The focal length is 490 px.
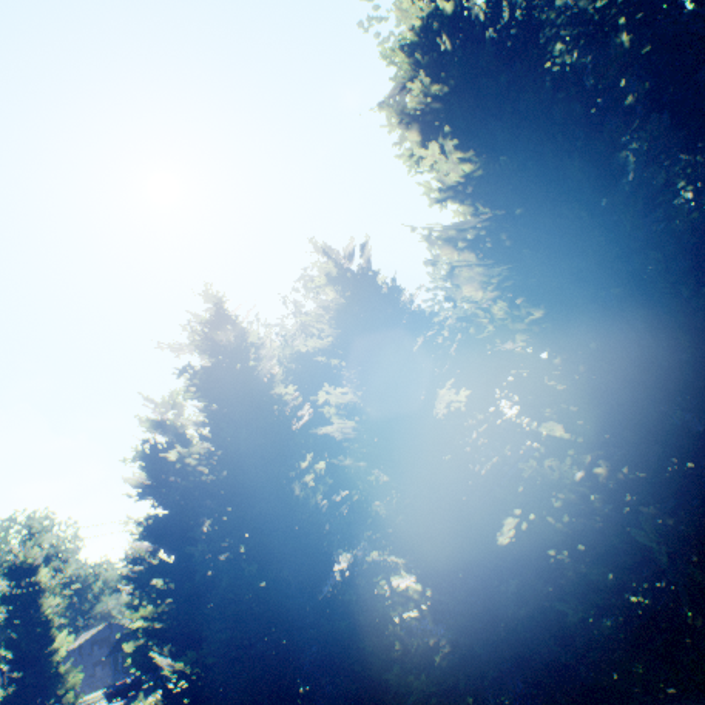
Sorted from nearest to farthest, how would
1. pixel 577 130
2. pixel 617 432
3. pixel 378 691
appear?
pixel 617 432 → pixel 577 130 → pixel 378 691

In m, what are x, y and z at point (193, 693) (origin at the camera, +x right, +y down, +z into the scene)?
(-4.43, 9.42, 13.98)

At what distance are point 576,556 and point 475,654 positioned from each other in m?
3.50

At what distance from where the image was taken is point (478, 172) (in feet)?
30.0

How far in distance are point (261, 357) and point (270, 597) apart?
6.99 m

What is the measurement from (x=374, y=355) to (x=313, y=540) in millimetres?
4886

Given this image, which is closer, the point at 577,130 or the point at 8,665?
the point at 577,130

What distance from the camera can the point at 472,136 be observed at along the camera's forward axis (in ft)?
34.5

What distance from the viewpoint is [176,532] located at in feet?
52.5

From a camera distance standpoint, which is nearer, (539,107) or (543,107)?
(539,107)

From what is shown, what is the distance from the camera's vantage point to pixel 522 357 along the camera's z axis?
874cm

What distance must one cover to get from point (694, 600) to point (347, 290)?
9.54 m

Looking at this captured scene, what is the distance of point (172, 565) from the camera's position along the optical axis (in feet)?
53.0

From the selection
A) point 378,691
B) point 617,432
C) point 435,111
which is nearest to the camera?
point 617,432

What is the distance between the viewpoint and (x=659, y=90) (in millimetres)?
15792

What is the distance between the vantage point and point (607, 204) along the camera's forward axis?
9.40 meters

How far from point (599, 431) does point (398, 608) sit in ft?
22.3

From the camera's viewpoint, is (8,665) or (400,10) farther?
(8,665)

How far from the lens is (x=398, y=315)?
40.1 feet

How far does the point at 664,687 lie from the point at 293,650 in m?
8.29

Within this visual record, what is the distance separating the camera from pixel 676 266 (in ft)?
27.2

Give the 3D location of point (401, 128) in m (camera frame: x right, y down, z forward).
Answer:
(1.13, -5.23, 11.32)

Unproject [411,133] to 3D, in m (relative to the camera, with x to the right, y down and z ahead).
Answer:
(1.34, -5.09, 11.26)
